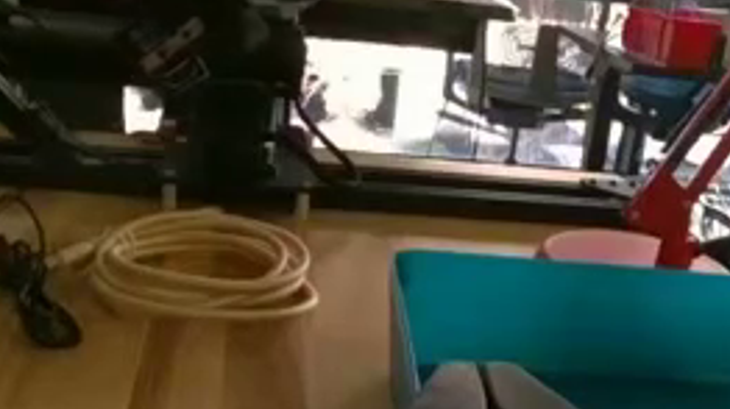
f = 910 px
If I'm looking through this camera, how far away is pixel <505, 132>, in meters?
Its depth is about 3.468 meters.
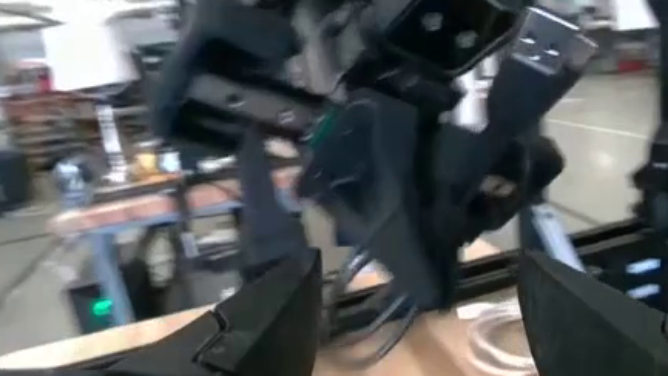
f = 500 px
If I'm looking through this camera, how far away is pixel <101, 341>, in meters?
Its depth is about 0.746 meters.
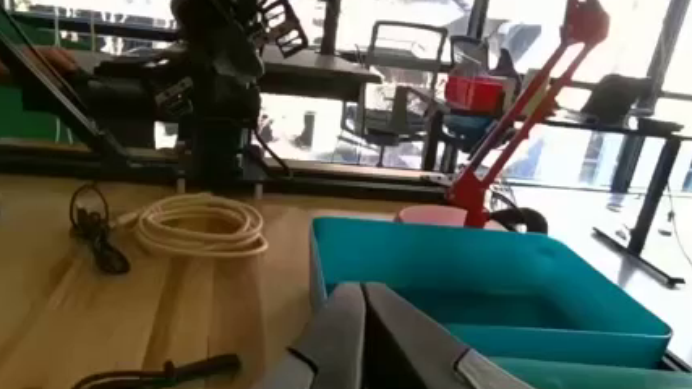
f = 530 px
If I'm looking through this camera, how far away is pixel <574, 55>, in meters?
Its depth is about 0.621 meters.
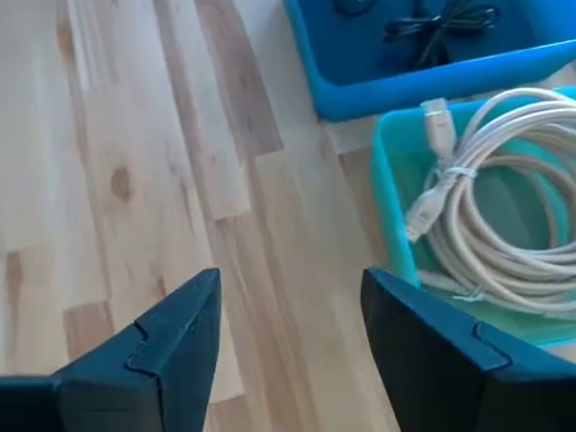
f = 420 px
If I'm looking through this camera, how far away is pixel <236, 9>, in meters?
Its depth is about 0.441 meters.
